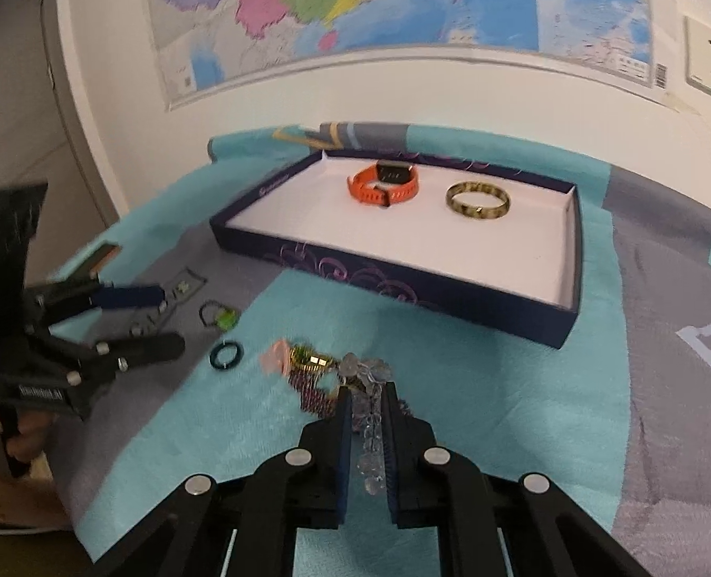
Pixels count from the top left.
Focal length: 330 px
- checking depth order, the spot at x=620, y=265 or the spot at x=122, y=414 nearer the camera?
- The spot at x=122, y=414
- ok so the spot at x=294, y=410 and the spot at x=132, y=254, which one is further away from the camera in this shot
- The spot at x=132, y=254
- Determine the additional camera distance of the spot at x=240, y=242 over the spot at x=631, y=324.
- Approx. 10.5 centimetres
